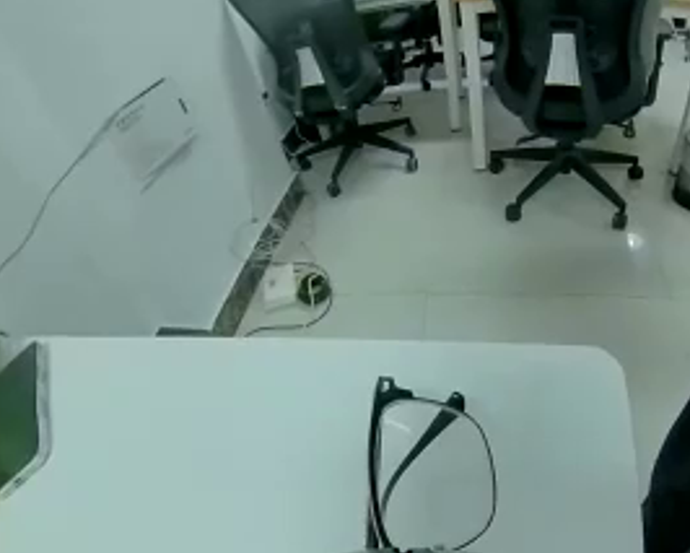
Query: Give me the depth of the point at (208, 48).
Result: about 1320 millimetres
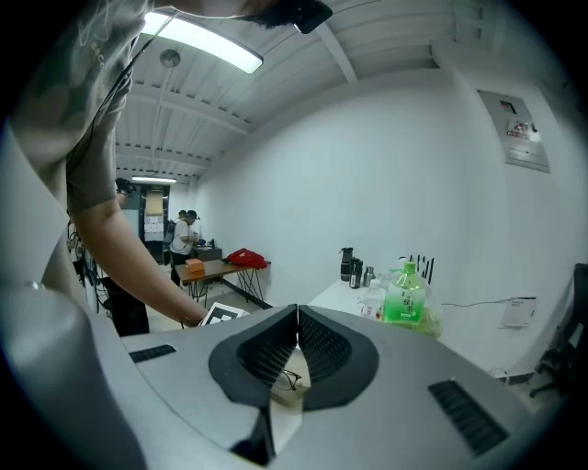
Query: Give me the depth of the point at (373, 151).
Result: about 932 millimetres
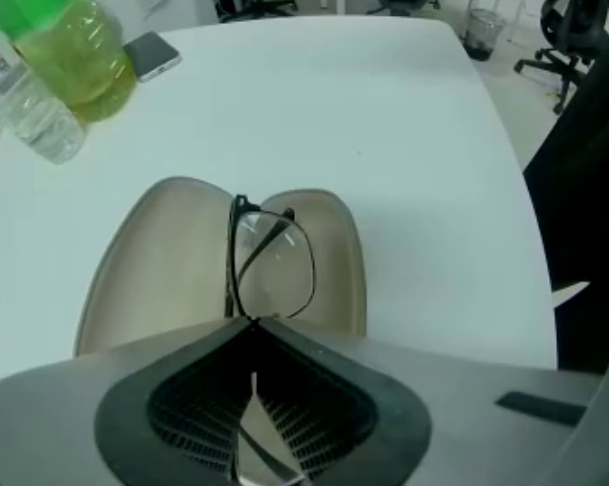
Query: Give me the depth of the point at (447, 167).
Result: about 215 millimetres
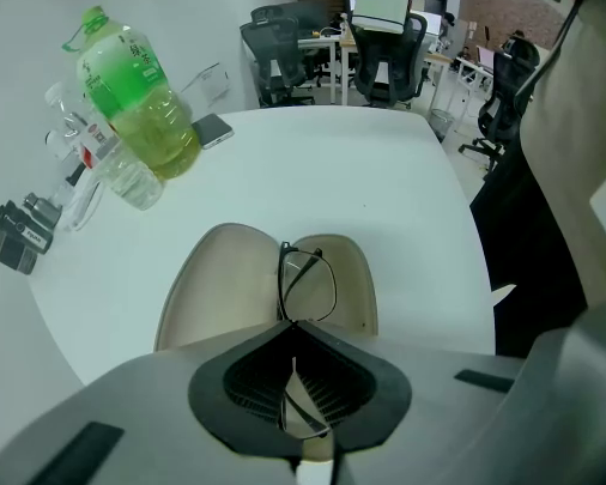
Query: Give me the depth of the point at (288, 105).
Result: about 1699 millimetres
